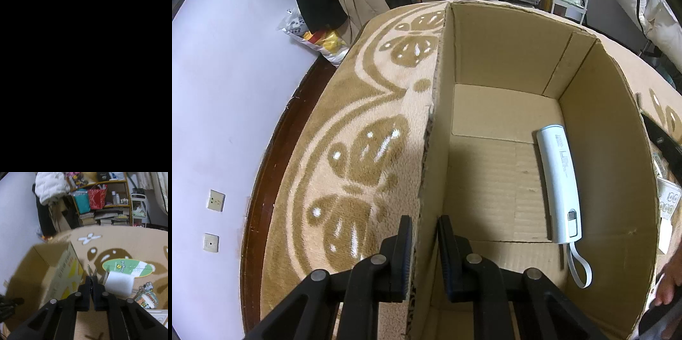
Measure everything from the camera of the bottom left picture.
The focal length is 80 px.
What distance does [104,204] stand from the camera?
0.771m

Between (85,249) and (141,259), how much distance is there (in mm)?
200

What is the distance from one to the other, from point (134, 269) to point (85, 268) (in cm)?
14.4

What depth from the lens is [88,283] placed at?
102mm

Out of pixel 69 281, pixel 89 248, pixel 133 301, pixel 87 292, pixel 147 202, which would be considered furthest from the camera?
pixel 147 202

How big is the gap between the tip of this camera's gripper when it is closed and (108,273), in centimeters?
9.4

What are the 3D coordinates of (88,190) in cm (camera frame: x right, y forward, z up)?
(3.5, 67.8, 73.5)

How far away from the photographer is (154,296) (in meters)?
0.099

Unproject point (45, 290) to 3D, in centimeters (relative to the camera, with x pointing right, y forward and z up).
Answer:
(-12.7, 21.9, -11.0)

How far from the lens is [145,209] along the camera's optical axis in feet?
2.196

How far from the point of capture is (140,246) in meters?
0.230

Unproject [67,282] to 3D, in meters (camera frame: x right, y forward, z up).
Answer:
(-0.034, 0.150, -0.052)

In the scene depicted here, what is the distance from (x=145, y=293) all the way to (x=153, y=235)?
0.960ft

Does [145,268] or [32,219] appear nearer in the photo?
[145,268]

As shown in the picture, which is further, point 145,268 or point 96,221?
point 96,221

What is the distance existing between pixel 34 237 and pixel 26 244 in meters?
0.165

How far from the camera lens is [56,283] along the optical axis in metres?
0.118

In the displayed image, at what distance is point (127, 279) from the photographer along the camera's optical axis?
0.150m

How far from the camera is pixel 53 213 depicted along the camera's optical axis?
0.882 meters

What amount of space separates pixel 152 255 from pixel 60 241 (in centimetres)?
46.7

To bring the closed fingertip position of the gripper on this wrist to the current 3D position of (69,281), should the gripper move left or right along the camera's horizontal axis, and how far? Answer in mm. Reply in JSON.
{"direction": "left", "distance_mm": 44}

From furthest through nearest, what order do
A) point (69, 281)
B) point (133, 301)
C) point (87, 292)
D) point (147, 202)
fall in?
point (147, 202), point (69, 281), point (87, 292), point (133, 301)

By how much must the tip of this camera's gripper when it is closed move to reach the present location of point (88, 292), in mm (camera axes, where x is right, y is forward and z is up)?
(-8, -43, -2)

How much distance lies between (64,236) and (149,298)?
510 mm

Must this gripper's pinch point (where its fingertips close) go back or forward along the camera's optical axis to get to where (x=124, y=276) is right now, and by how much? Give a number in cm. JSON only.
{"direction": "forward", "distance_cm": 3.0}

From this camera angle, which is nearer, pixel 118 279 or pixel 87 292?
pixel 87 292

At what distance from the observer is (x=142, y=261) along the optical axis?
17.9 cm
